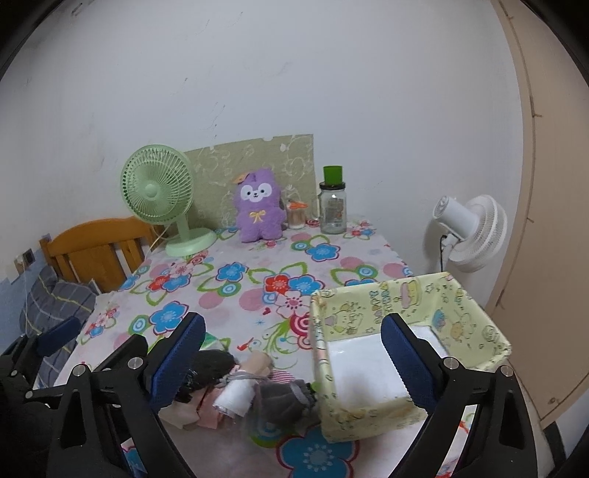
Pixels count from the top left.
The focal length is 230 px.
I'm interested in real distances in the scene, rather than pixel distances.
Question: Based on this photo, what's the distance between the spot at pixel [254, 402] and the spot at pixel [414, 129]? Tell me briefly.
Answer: approx 85.5 cm

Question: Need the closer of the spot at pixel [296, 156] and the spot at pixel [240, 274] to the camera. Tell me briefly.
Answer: The spot at pixel [240, 274], it seems.

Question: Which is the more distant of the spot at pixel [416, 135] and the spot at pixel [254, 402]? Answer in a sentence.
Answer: The spot at pixel [416, 135], it's more distant.

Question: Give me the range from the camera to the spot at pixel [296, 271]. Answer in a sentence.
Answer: I'd say 48.1 cm.

